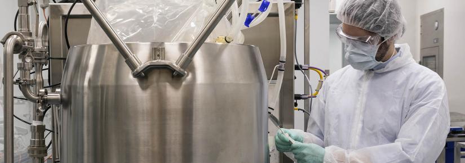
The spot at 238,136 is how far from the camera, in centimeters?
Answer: 120.7 cm
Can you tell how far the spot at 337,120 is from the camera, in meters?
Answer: 1.804 m
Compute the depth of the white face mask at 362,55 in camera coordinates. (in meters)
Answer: 1.714 m
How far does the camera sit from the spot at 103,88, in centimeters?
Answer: 117.0 cm
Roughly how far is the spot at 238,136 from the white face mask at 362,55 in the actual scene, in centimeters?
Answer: 68.9 cm
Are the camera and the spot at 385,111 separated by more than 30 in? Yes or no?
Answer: yes
